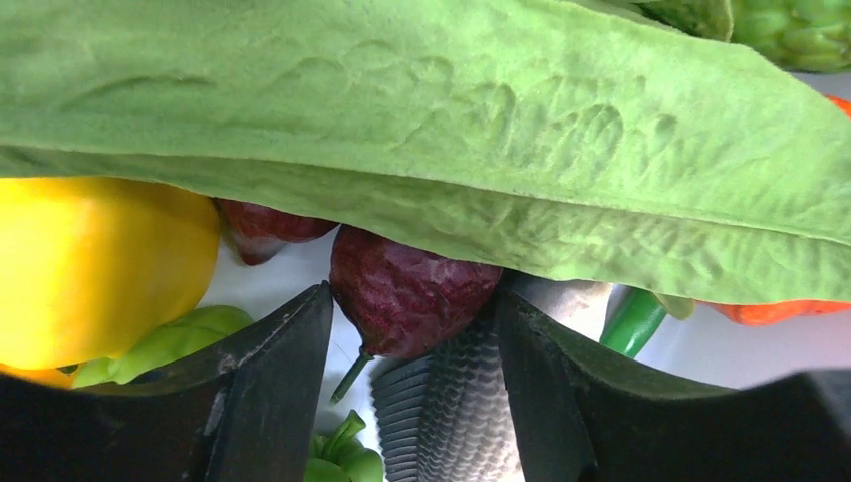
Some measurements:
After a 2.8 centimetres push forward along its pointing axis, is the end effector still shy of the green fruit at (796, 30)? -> yes
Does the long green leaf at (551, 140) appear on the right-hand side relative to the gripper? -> yes
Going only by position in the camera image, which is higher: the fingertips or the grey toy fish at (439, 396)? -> the fingertips
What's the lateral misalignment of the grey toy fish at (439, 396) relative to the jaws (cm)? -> 1.0 centimetres right
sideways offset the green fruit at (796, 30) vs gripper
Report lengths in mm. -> 120 millimetres right
